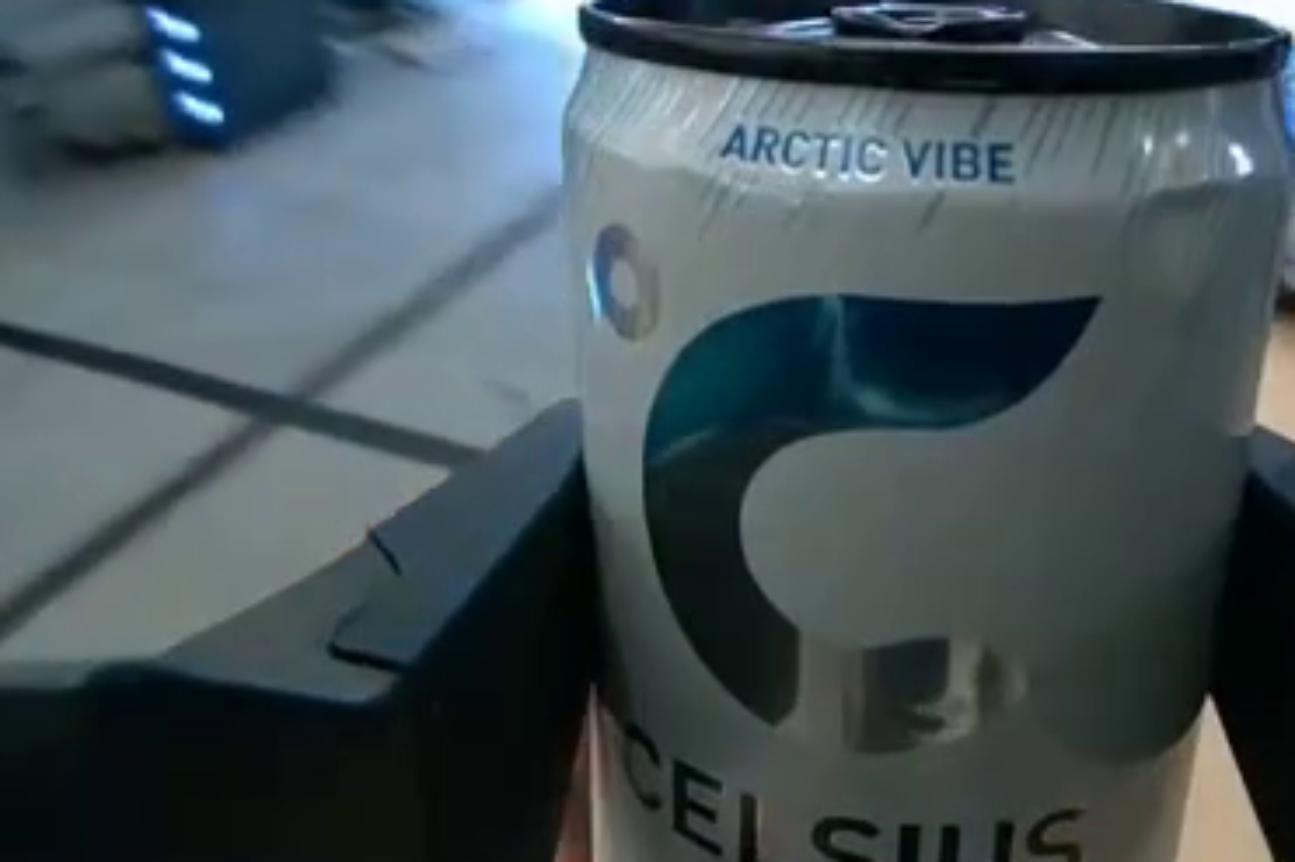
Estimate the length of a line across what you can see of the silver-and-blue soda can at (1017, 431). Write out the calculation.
Actual size ≈ 4.8 cm
Edge pixels: (584, 431), (1251, 431)
Apparent size = 1251 − 584 = 667 px
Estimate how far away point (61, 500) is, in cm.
186.9
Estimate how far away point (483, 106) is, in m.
3.380
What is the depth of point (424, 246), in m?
2.601
